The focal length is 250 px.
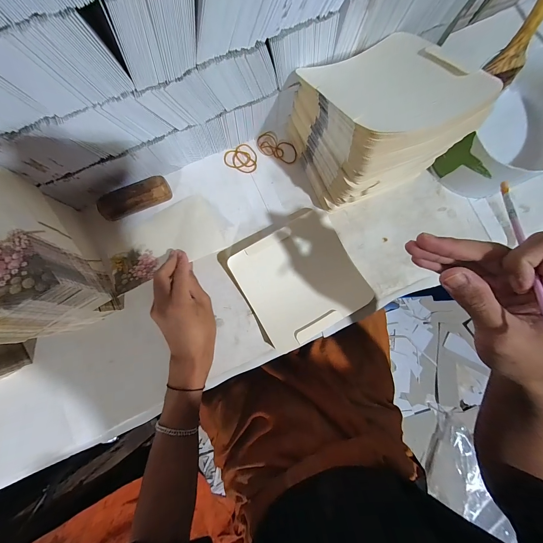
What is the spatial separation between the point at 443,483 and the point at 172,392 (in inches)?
49.14

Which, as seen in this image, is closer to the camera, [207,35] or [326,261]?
[207,35]

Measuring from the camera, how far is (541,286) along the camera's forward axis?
0.173 metres

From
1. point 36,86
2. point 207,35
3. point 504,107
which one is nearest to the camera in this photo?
point 36,86

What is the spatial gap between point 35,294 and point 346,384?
0.451m

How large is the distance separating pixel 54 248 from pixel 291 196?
1.013ft

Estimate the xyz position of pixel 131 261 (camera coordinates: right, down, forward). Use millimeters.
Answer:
(-206, -14, 373)

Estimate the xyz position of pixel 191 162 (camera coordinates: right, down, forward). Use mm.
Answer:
(-128, -174, 408)

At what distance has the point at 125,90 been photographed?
256 mm

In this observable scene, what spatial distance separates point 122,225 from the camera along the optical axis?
394 millimetres

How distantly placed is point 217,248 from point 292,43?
0.874ft

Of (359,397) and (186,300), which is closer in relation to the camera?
(186,300)

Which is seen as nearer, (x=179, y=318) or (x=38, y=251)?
(x=38, y=251)

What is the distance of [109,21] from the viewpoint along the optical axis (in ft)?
0.648

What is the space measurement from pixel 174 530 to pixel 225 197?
1.458ft

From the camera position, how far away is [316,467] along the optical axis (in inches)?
14.58

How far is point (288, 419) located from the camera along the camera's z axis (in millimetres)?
414

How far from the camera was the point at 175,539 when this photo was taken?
304mm

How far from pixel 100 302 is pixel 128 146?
197mm

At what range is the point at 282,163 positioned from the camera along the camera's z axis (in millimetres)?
417

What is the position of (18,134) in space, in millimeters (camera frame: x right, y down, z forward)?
(-247, -133, 248)

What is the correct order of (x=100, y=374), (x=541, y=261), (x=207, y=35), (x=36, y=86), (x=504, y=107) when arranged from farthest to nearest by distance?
1. (x=504, y=107)
2. (x=100, y=374)
3. (x=207, y=35)
4. (x=36, y=86)
5. (x=541, y=261)

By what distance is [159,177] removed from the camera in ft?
1.223
